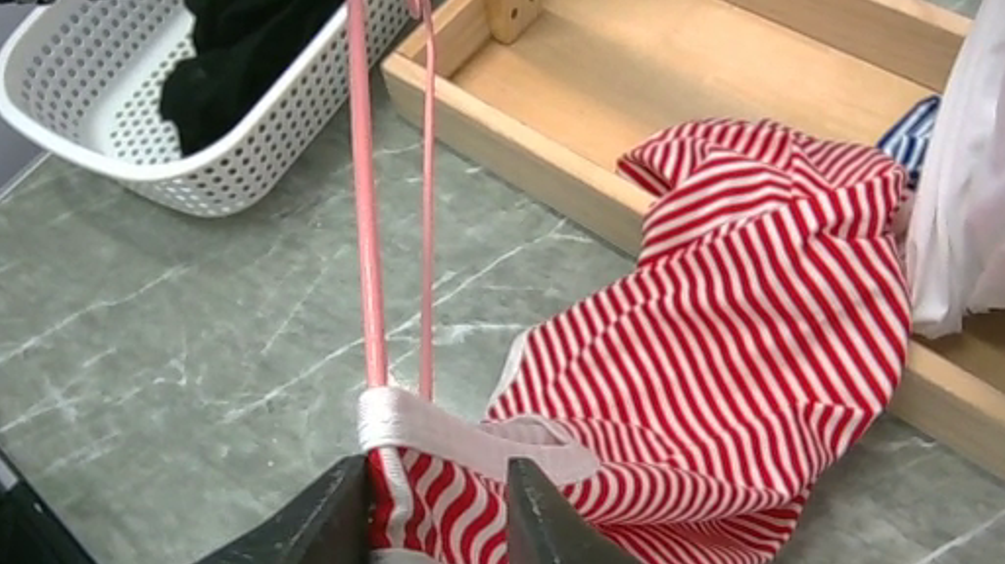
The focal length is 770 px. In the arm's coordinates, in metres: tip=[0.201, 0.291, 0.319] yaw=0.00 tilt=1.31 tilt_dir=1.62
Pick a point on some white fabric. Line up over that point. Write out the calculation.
White fabric: at (992, 208)
Spot straight below the gripper: (447, 494)
Offset right in the image ~ 0.203 m
Offset up in the image ~ 0.159 m
Image right, in the arm's axes = (cos(yaw), sin(yaw)) = (cos(0.00), sin(0.00)) = (1.000, 0.000)
Image up, in the arm's axes = (-sin(yaw), cos(yaw)) = (0.000, 1.000)
Move = offset right * image right + offset up * image up = 0.203 * (1.000, 0.000) + 0.159 * (0.000, 1.000) = (0.203, 0.159) m
Goal = tip + move = (0.201, 0.291) + (0.203, 0.159) = (0.404, 0.450) m
Distance to move = sqrt(0.203**2 + 0.159**2) = 0.258 m
Lined up to begin with (within 0.02 m)? 0.258 >= 0.02, so no
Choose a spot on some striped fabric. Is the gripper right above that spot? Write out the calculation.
Striped fabric: at (723, 373)
Spot straight below the gripper: (447, 494)
Offset right in the image ~ 0.098 m
Offset up in the image ~ 0.132 m
Image right, in the arm's axes = (cos(yaw), sin(yaw)) = (cos(0.00), sin(0.00)) = (1.000, 0.000)
Image up, in the arm's axes = (-sin(yaw), cos(yaw)) = (0.000, 1.000)
Move = offset right * image right + offset up * image up = 0.098 * (1.000, 0.000) + 0.132 * (0.000, 1.000) = (0.098, 0.132) m
Goal = tip + move = (0.201, 0.291) + (0.098, 0.132) = (0.299, 0.423) m
Distance to move = sqrt(0.098**2 + 0.132**2) = 0.164 m
Lined up (within 0.02 m)? 0.164 >= 0.02, so no
